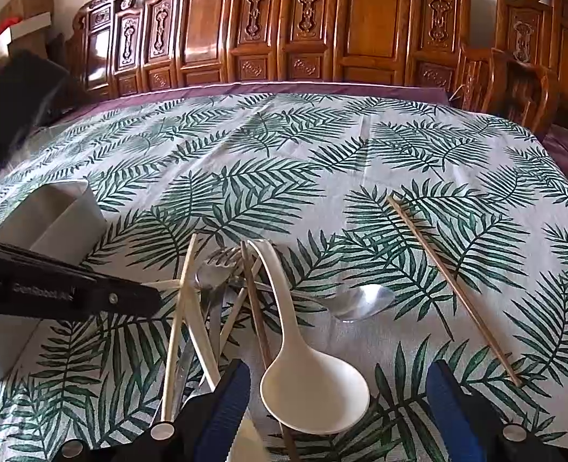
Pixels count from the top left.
Question: The tablecloth at (448, 178) — depth?
Answer: 34.2 centimetres or so.

Question: Pixel (298, 152) — depth?
Answer: 40.9 centimetres or so.

Question: Pixel (298, 336) — depth?
Answer: 19.1 centimetres or so.

